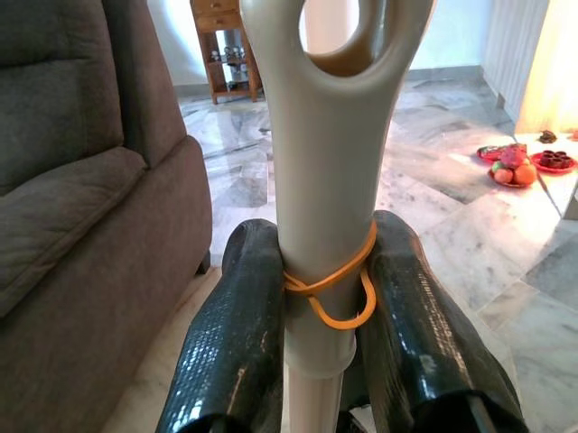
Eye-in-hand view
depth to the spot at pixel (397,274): 0.068 metres
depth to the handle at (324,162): 0.064 metres
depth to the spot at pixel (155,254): 0.865 metres
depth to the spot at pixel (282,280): 0.074 metres
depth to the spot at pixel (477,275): 1.110 metres
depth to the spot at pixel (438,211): 1.388 metres
